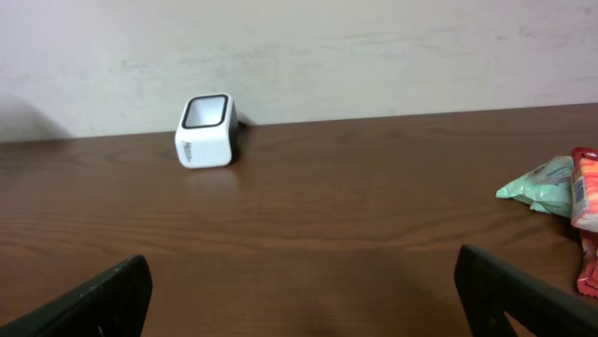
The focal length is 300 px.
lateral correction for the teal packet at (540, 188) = Right.
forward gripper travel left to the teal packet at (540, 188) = 22.1 centimeters.
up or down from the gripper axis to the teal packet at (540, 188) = Down.
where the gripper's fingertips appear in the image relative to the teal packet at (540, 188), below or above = Below.
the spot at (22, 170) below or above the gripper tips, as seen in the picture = Above.
